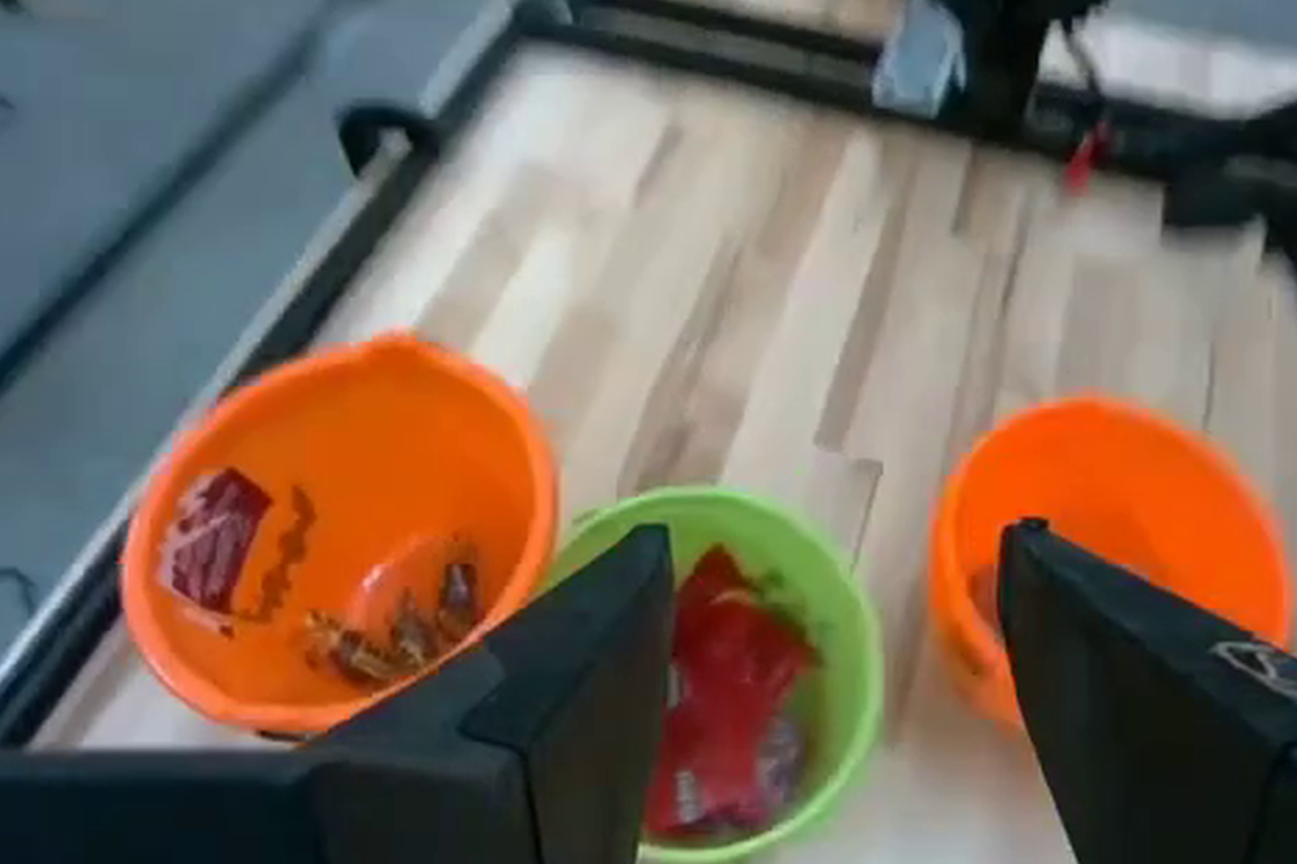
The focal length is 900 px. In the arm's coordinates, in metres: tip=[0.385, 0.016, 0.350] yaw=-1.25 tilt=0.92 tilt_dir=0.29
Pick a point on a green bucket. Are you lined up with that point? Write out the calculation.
Green bucket: pixel (784, 551)
Going straight down, the gripper lands at: (757, 838)
Gap right in the image: about 0.013 m
Gap up in the image: about 0.119 m
Image right, in the arm's axes = (cos(yaw), sin(yaw)) = (cos(-1.25), sin(-1.25)) = (0.315, -0.949)
Image up, in the arm's axes = (-sin(yaw), cos(yaw)) = (0.949, 0.315)
Move = gap right * image right + gap up * image up = 0.013 * (0.315, -0.949) + 0.119 * (0.949, 0.315) = (0.117, 0.025) m
New position = tip + move = (0.385, 0.016) + (0.117, 0.025) = (0.502, 0.041) m
Distance to move = sqrt(0.117^2 + 0.025^2) = 0.120 m
Lined up (within 0.02 m)? 0.120 >= 0.02, so no
